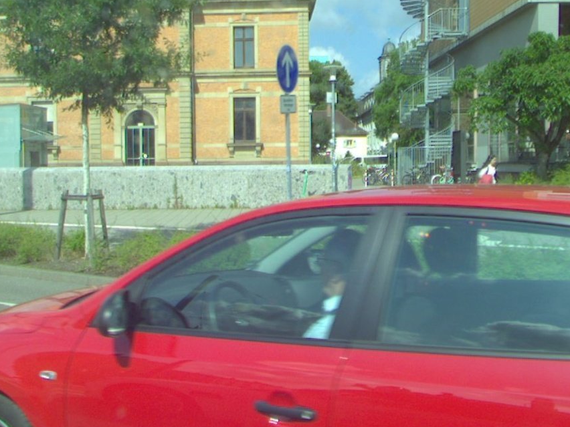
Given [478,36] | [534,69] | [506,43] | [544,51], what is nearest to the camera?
[534,69]

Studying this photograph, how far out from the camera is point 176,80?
11120 mm

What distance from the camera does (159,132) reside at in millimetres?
37888

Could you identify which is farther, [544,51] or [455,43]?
[455,43]

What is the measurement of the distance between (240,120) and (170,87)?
3471cm

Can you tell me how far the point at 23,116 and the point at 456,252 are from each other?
98.7ft

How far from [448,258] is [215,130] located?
36766 millimetres

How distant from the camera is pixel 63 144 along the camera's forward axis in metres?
38.6

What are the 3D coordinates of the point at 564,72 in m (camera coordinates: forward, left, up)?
(23.23, -9.41, 4.67)

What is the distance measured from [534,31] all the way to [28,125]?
74.5ft

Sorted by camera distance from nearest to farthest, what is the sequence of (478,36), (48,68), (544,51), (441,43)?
(48,68), (544,51), (478,36), (441,43)

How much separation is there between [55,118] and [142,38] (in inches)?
1207

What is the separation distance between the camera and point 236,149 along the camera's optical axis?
39.0 meters

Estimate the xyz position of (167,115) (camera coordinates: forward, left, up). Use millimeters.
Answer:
(37928, 6965, 5542)

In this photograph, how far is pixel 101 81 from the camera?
31.5 feet

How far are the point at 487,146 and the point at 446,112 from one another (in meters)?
4.41

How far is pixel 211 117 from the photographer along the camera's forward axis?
38.8m

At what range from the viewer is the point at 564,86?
2290 centimetres

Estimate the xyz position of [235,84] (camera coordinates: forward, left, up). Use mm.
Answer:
(38690, 2995, 7403)

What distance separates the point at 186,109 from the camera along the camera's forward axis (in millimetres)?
37908

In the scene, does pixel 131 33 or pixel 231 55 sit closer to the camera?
pixel 131 33

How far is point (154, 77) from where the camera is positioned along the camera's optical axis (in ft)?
30.1

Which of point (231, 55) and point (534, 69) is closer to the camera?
point (534, 69)
